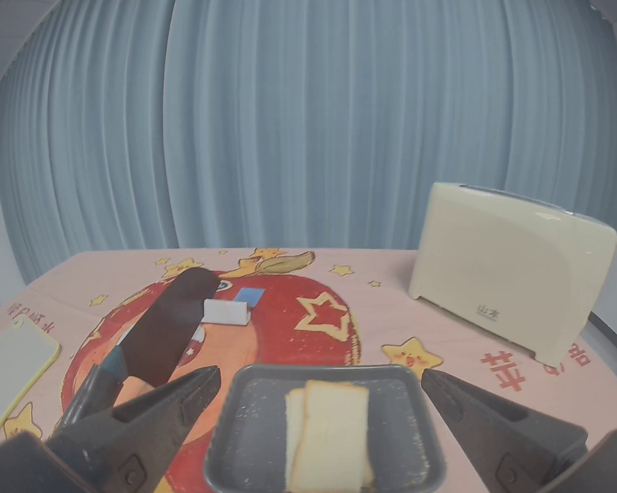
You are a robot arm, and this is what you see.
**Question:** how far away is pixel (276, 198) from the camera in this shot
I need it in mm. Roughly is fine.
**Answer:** 935 millimeters.

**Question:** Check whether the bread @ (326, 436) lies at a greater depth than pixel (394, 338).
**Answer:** No.

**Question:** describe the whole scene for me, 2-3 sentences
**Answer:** A table with a pink cartoon-print cloth holds a grey tray with slices of bread, a cream toaster on the right, and a dark elongated object on the left near small white and blue blocks. Part of a pale board with a yellowish edge shows at the far left. Blue-grey curtains hang behind the table, and dark gripper parts show at the bottom corners.

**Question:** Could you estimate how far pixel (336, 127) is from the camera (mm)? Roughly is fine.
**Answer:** 798 millimeters.

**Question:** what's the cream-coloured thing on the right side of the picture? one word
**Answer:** toaster

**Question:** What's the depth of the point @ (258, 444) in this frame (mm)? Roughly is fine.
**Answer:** 110 millimeters.

